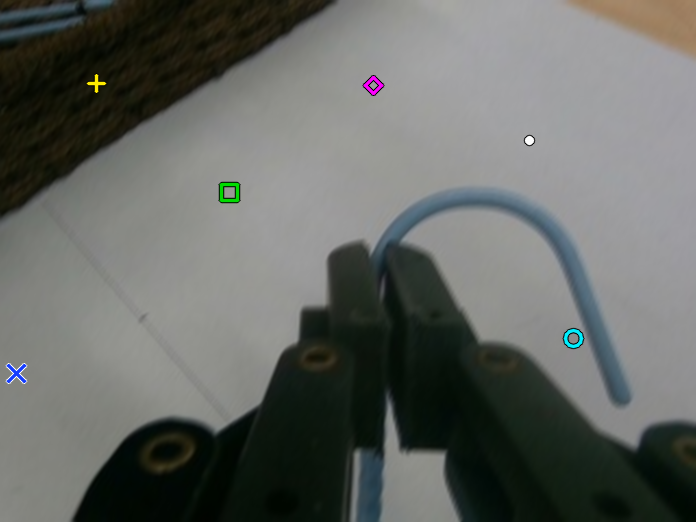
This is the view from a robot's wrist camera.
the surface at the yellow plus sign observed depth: 0.217 m
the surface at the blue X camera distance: 0.186 m
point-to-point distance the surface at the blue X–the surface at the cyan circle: 0.223 m
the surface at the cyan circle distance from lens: 0.189 m
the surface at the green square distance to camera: 0.226 m
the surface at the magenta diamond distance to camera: 0.259 m
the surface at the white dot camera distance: 0.238 m
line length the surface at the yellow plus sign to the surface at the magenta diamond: 0.139 m
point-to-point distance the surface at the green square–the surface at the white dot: 0.151 m
